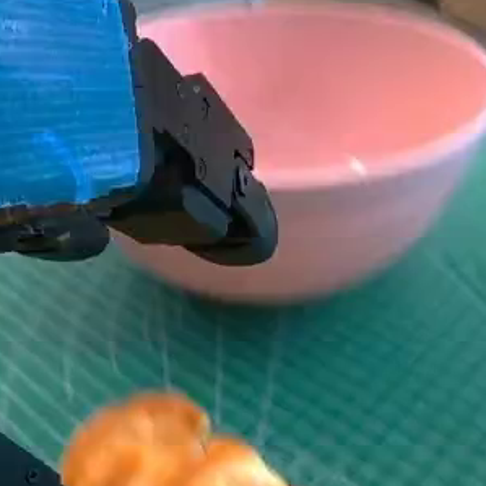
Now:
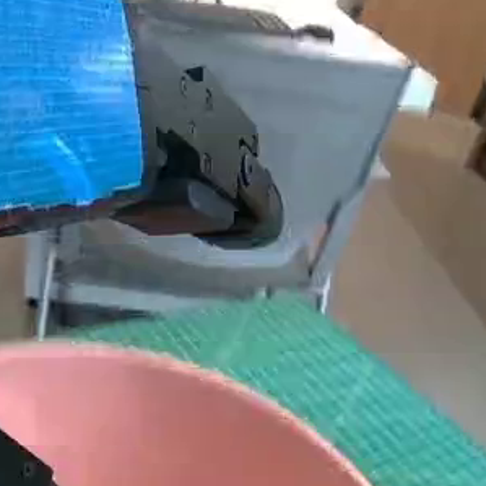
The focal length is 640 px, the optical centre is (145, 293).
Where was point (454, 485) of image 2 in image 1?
hidden
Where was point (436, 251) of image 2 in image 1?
hidden
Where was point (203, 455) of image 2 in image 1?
[261, 71]
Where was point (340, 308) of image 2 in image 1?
hidden
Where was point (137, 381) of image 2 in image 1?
[202, 37]
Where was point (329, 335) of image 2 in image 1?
hidden
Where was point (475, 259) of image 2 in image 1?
hidden
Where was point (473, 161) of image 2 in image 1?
out of view
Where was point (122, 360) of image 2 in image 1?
[187, 25]
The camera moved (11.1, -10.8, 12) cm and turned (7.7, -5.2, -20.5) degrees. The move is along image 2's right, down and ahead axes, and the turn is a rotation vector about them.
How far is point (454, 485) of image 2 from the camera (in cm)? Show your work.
Same point in image 1: hidden, so can't triangulate
Depth ≈ 34.9 cm
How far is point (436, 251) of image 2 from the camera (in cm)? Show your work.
Same point in image 1: hidden, so can't triangulate
Depth ≈ 240.8 cm
